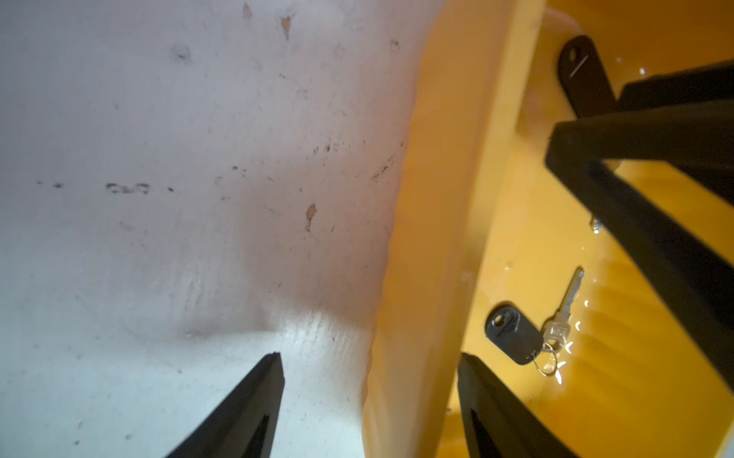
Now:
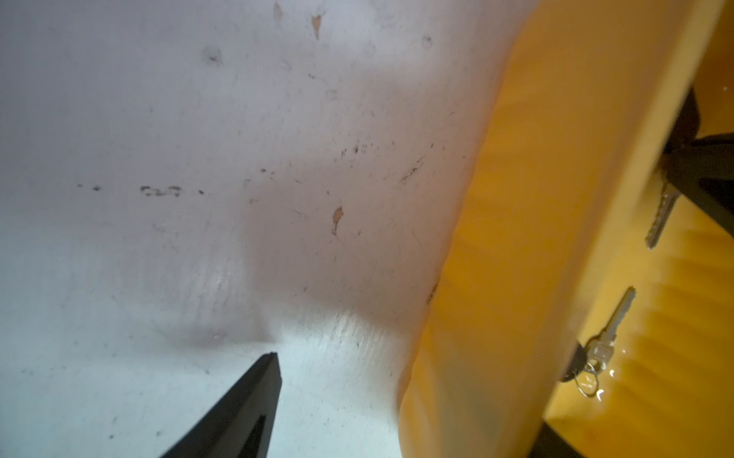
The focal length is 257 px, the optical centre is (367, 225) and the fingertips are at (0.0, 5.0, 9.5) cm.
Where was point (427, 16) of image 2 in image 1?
[394, 21]
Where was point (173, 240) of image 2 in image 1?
[142, 238]
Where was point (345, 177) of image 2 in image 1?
[317, 174]
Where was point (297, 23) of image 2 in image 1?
[267, 24]
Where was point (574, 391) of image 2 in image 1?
[534, 372]
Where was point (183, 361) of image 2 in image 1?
[154, 361]
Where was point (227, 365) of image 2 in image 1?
[201, 364]
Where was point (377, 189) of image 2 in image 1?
[349, 186]
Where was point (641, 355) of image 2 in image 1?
[596, 330]
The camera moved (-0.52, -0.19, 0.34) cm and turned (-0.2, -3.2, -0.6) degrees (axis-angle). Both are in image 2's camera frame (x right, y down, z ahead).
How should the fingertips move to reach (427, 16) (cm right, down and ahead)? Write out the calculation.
In image 1: (394, 21)
Lens distortion: small
Corrected for the turn = (394, 21) rotated by (0.2, 3.2, 0.6) degrees = (411, 18)
Parallax in x = 411 - 427 = -16 px
Pixels from centre = 411 - 367 = 44 px
Depth = (focal length · move right - pixels from centre · move ahead) / parallax = (257 · (-0.52) - 44 · 0.34) / (-16) = (-133.64 - 14.96) / (-16) = -148.6 / (-16) = 9.3 cm
Right of the camera ≈ 2.2 cm
Down from the camera ≈ -7.1 cm
Offset = (right, down, depth) - fingertips = (2.2, -7.1, 9.3) - (0.0, 5.0, 9.5) = (2.2, -12.1, -0.2) cm
Between the fingers? no
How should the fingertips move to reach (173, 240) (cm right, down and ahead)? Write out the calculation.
In image 1: (142, 238)
Lens distortion: small
Corrected for the turn = (142, 238) rotated by (0.2, 3.2, 0.6) degrees = (166, 234)
Parallax in x = 166 - 173 = -7 px, too small to triangulate
Depth ≈ 9.0 cm
Right of the camera = (x - centre x) · depth / focal length = (173 - 367) · 9.0 / 257 = -6.8 cm
Down from the camera = (y - centre y) · depth / focal length = (240 - 225) · 9.0 / 257 = 0.5 cm
Offset = (right, down, depth) - fingertips = (-6.8, 0.5, 9.0) - (0.0, 5.0, 9.5) = (-6.8, -4.5, -0.5) cm
Between the fingers? no
